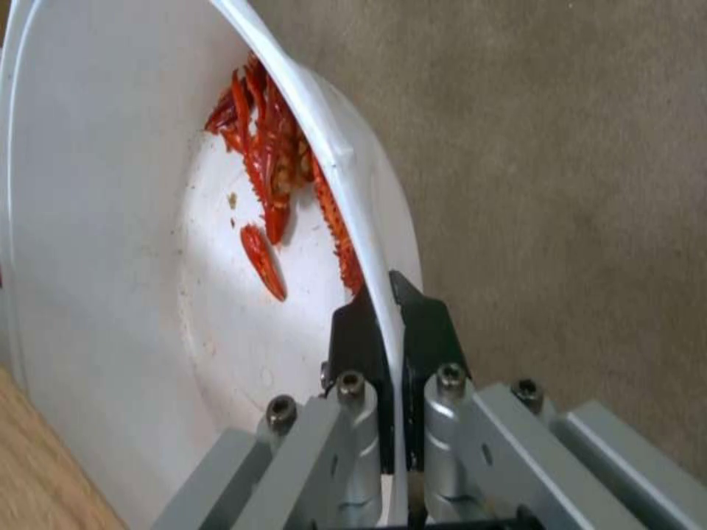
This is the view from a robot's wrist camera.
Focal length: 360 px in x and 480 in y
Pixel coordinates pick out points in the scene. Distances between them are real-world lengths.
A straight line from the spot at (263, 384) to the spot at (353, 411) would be 5.2 in long.
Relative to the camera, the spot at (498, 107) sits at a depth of 26.2 in.
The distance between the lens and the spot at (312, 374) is 7.8 in.
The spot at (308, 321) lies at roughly 7.6 in from the camera.
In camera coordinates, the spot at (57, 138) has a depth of 7.3 in.
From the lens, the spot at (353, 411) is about 3.6 in away.
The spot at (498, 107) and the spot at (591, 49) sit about 5.9 in from each other.
